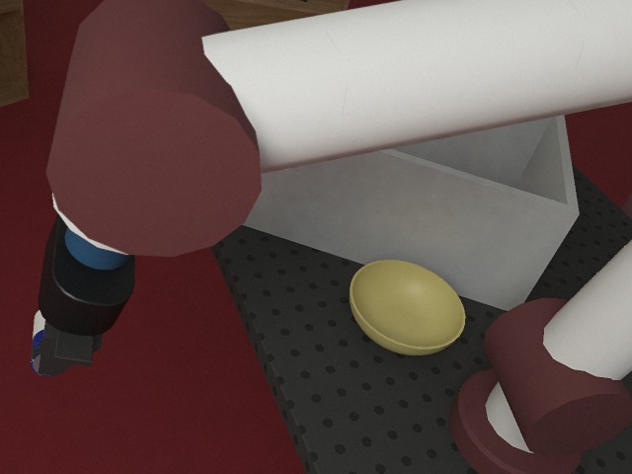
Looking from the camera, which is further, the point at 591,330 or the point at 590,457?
the point at 590,457

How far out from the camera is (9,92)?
83.90 inches

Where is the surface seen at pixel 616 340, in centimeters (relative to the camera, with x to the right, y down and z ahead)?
(25.3, 8.7, 56.5)

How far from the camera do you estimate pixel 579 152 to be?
8.883 feet

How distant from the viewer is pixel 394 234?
830 millimetres

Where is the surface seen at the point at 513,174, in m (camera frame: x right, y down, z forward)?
(0.303, -0.096, 1.022)

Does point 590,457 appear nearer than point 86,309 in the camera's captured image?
No

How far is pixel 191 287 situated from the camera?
168.3cm

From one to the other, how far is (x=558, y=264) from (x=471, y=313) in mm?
203

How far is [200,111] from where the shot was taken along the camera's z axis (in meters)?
0.299

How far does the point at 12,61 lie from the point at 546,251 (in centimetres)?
189.2

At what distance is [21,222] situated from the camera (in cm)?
171.9

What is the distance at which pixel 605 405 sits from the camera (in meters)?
0.587

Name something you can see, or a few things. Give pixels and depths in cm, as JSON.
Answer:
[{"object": "bowl", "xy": [406, 307], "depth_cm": 82.2}]

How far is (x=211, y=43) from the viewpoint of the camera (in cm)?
33.7

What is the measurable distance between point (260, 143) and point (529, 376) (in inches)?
15.32

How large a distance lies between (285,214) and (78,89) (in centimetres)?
54.6
